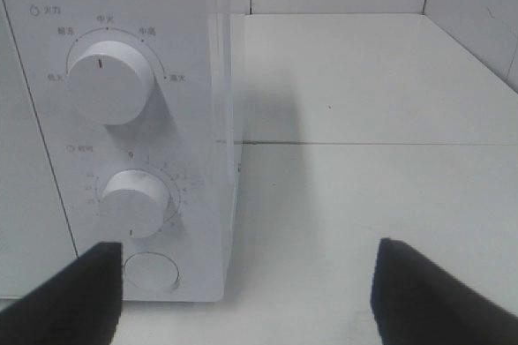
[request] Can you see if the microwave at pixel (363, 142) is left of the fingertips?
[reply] No.
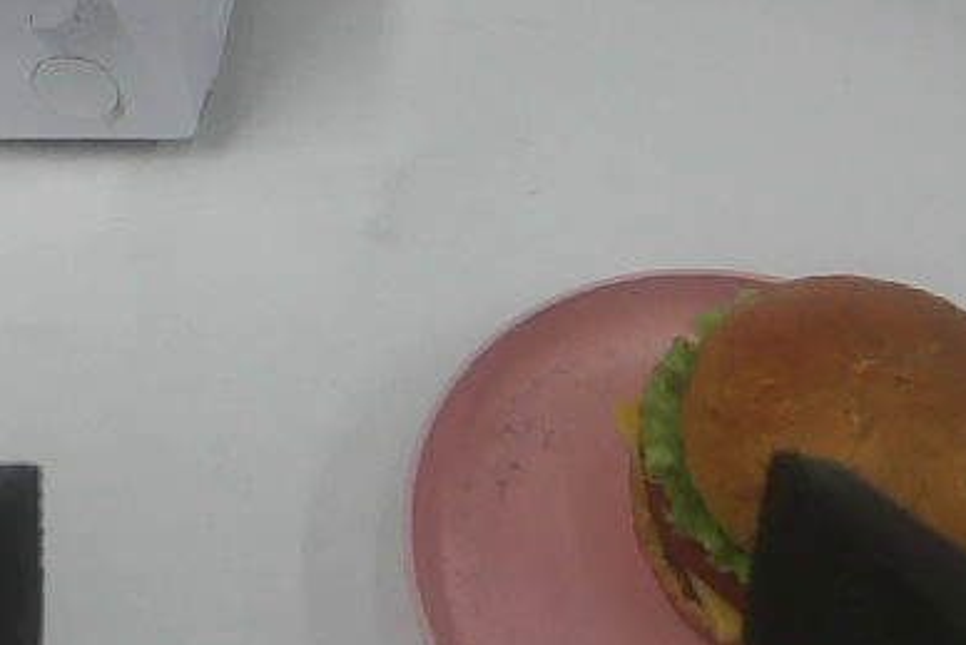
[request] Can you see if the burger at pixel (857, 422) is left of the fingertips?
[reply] No.
